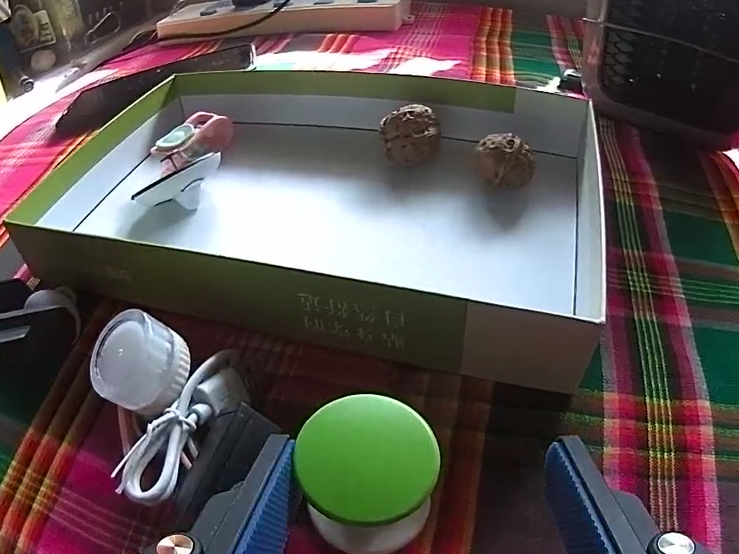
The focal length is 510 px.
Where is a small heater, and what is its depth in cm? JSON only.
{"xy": [688, 6], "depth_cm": 20.7}
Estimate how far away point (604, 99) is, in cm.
26.8
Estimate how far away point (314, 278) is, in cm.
14.0
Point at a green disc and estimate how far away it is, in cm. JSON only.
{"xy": [365, 455], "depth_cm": 11.0}
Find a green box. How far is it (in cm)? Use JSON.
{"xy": [320, 242], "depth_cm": 20.2}
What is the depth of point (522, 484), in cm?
13.7
